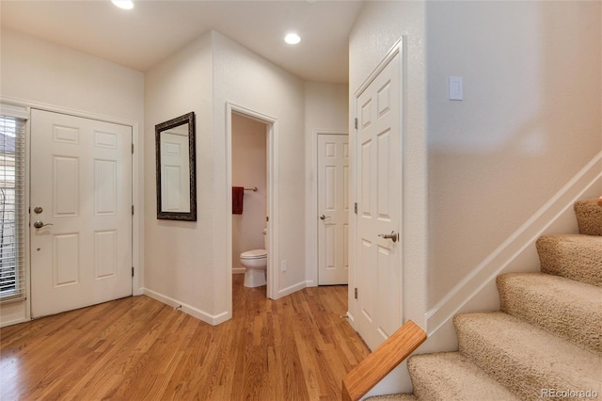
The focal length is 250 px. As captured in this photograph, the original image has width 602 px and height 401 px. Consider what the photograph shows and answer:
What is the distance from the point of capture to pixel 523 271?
49.9 inches

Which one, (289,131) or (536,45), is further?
(289,131)

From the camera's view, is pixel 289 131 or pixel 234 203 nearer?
pixel 289 131

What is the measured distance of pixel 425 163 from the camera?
47.6 inches

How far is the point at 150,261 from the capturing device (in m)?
2.84

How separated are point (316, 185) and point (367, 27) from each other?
1.72m

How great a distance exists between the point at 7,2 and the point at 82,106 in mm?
857

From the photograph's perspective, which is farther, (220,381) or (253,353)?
(253,353)

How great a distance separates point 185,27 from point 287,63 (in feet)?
3.40

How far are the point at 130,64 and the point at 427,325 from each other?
3.63 meters

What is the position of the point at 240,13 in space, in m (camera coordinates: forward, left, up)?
(2.02, 0.49, 1.52)

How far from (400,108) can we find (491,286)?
103 cm

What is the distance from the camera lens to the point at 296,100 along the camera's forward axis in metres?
3.04

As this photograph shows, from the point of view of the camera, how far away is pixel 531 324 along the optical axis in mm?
1078

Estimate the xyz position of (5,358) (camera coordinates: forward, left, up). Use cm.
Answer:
(170, 202, -108)

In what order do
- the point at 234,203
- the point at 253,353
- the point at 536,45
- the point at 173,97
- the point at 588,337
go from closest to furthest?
the point at 588,337, the point at 536,45, the point at 253,353, the point at 173,97, the point at 234,203

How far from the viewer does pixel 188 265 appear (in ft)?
7.91

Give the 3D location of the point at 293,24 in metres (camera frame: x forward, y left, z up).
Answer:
(2.15, 0.06, 1.52)

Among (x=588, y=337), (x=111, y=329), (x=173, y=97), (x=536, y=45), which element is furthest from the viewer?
(x=173, y=97)

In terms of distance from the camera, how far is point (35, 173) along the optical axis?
228cm

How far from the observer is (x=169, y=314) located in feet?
7.82

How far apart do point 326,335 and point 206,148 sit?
1.90 meters

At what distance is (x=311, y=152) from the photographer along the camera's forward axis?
313 centimetres
